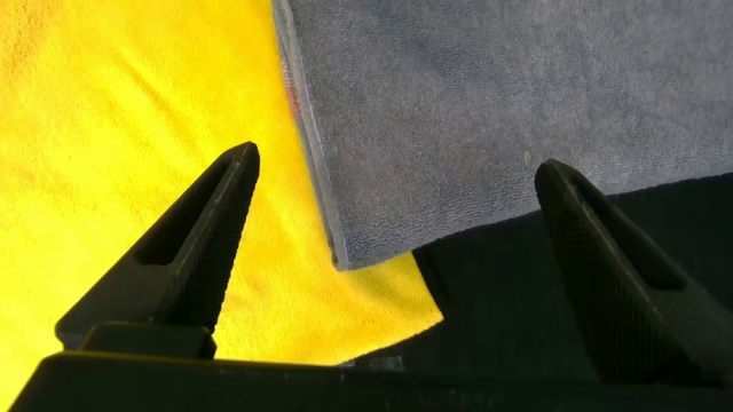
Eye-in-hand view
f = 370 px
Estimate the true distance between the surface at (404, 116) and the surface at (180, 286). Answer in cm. about 15.6 cm
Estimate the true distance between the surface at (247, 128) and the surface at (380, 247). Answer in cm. about 9.8 cm
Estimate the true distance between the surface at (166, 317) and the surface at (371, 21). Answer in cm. about 18.0 cm
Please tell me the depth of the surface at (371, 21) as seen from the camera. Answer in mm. about 198 mm
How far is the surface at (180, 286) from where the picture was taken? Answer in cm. about 7.6 cm
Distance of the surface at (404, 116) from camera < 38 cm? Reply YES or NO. YES
